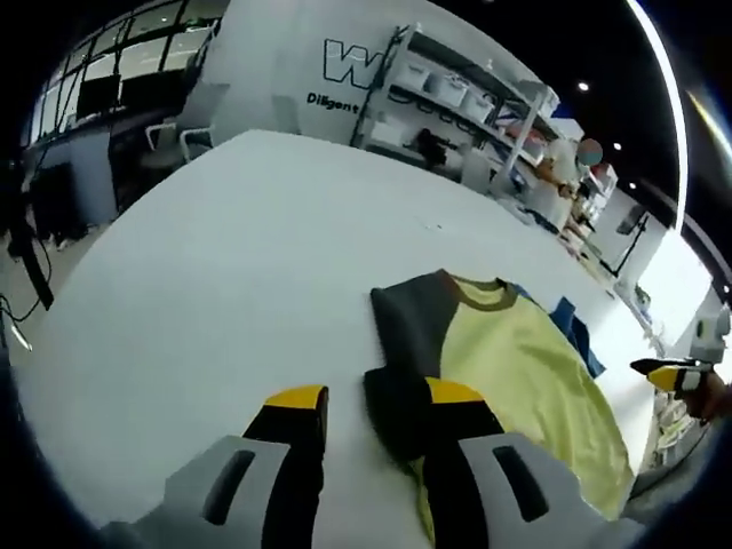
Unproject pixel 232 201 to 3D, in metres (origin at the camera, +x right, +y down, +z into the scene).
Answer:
(-0.180, -0.093, 0.268)

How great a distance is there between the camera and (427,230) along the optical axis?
1.302ft

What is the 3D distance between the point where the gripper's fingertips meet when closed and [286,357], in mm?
57

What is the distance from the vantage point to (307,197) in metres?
0.344

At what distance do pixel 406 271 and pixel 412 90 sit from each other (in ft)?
6.347

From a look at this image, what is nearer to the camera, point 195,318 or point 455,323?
point 195,318

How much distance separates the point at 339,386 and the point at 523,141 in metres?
2.791

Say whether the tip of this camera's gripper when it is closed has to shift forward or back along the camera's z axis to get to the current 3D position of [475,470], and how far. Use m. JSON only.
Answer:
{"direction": "back", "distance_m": 0.077}

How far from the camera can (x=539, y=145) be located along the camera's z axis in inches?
86.88

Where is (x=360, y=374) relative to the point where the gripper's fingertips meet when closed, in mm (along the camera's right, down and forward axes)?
(-4, 18, 31)

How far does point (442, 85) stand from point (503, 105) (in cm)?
140.5

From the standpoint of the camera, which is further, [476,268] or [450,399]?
[476,268]

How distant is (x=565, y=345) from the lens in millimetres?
236

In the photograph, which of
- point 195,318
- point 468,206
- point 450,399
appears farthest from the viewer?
point 468,206

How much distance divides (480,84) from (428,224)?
9.228 ft

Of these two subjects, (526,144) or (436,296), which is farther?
(526,144)

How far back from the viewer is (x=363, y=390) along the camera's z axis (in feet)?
0.479

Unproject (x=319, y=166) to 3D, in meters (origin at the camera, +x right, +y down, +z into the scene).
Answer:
(-0.115, -0.240, 0.496)

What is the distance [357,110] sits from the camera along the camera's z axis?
2.053 meters

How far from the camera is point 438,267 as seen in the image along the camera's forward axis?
309 millimetres

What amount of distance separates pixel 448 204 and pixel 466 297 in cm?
42.4

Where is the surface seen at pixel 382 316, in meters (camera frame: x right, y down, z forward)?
(0.009, 0.035, 0.196)

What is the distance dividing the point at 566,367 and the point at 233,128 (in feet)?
8.706

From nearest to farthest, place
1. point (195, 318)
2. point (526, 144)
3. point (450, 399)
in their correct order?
point (450, 399), point (195, 318), point (526, 144)

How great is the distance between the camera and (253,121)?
70.48 inches

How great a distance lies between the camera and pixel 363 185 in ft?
1.554

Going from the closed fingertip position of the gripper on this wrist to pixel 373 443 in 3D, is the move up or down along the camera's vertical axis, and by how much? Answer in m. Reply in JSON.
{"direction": "down", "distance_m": 0.049}
